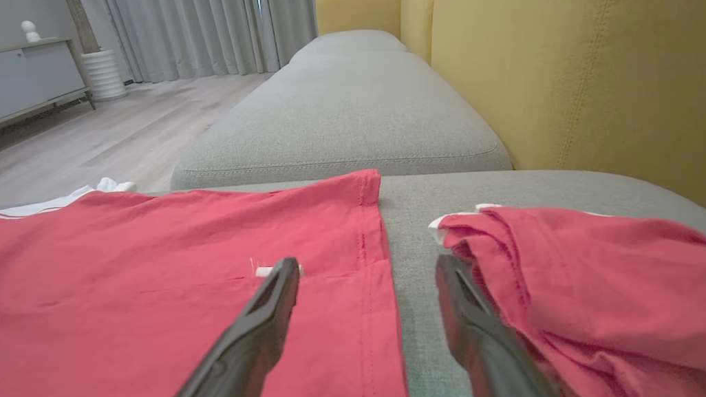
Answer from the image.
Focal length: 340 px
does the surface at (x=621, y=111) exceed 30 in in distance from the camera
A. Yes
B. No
B
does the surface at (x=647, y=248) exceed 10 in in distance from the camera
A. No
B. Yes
A
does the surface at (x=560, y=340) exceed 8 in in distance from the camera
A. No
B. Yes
A
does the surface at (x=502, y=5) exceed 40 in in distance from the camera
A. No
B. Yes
A
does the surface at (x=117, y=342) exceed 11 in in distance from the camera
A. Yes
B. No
B
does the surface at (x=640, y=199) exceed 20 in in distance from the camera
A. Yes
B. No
B
